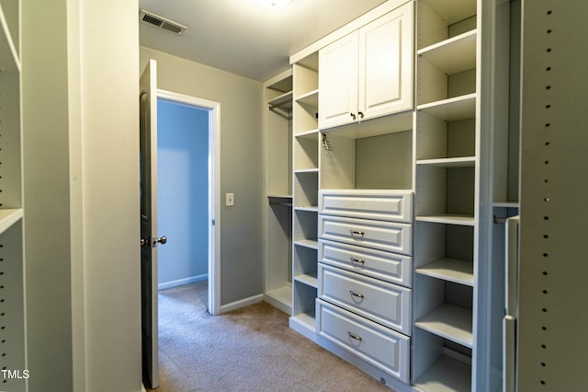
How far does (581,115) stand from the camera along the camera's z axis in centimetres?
44

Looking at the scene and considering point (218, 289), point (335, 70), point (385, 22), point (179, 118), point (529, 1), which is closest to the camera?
point (529, 1)

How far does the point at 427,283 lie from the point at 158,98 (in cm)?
258

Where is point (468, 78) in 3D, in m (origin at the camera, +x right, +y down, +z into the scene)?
(1.14, -0.77, 1.77)

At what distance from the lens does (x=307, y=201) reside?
2.56 m

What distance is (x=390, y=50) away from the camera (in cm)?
171

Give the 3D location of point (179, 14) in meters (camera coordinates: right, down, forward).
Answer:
(-0.78, -1.23, 1.82)

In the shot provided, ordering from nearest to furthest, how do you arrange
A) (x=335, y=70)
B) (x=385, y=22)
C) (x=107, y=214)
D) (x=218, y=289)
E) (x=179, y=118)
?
(x=107, y=214) < (x=385, y=22) < (x=335, y=70) < (x=218, y=289) < (x=179, y=118)

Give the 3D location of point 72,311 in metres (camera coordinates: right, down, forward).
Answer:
(-0.99, 0.52, 1.20)

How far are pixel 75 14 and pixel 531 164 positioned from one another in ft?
5.98

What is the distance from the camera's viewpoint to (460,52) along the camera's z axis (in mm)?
1576

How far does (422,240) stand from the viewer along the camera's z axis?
1673mm

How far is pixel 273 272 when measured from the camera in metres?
3.10

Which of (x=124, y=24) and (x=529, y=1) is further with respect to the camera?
(x=124, y=24)

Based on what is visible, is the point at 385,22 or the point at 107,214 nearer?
the point at 107,214

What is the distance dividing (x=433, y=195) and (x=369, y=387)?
1.32 meters

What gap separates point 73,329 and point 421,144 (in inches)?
81.3

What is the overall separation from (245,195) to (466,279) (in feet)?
7.00

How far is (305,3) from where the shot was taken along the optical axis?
173cm

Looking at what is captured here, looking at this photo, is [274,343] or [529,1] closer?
[529,1]

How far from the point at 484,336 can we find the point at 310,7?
2169 mm

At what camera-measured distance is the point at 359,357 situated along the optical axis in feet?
6.18

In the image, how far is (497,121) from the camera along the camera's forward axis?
1.40 m
